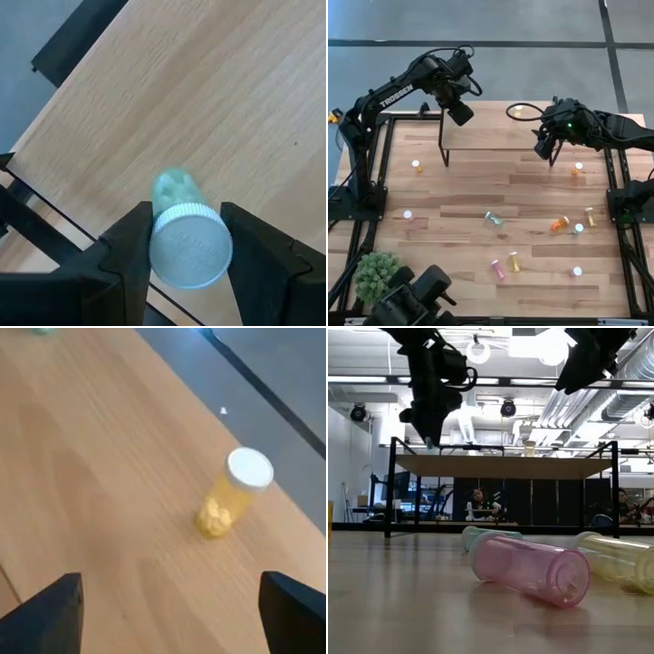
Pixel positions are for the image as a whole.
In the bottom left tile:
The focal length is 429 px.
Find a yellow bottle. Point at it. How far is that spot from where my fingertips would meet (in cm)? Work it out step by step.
Where the fingertips would meet: at (178, 588), depth ≈ 10.9 cm
Yellow bottle: at (231, 489), depth ≈ 23.7 cm
Ahead = object depth - fingertip depth = 23.7 - 10.9 = 12.8 cm
Right of the fingertips ≈ 4.2 cm
Down from the fingertips ≈ -3.3 cm
Distance = sqrt(ahead^2 + right^2 + down^2) = sqrt(12.8^2 + 4.2^2 + (-3.3)^2) = 13.9 cm
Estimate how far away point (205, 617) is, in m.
0.249
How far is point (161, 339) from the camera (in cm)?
203.1
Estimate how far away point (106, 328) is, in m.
0.375
